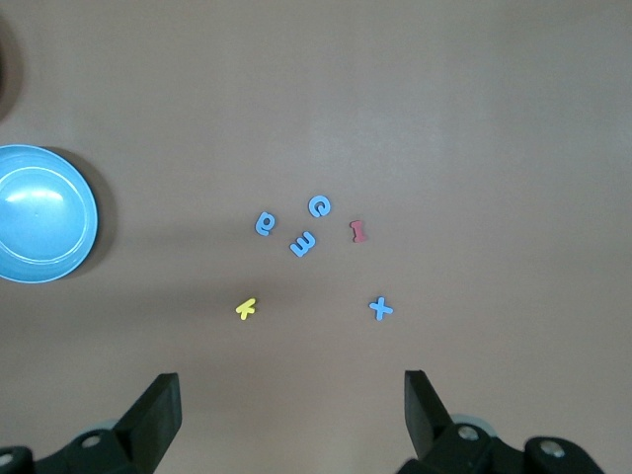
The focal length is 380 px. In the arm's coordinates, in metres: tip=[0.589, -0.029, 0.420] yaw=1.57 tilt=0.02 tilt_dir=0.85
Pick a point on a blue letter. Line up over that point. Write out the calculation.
Blue letter: pixel (301, 247)
Where the gripper would land: (304, 243)
Error right in the image ~ -0.005 m
Error up in the image ~ -0.006 m
Image right, in the arm's axes = (cos(yaw), sin(yaw)) = (cos(1.57), sin(1.57)) = (0.001, 1.000)
Image up, in the arm's axes = (-sin(yaw), cos(yaw)) = (-1.000, 0.001)
Move = error right * image right + error up * image up = -0.005 * (0.001, 1.000) + (-0.006) * (-1.000, 0.001) = (0.006, -0.005) m
Goal = tip + move = (0.589, -0.029) + (0.006, -0.005) = (0.595, -0.034) m
Distance to move = sqrt(0.006**2 + (-0.005)**2) = 0.008 m
Lined up before moving (within 0.02 m)? 0.008 < 0.02, so yes
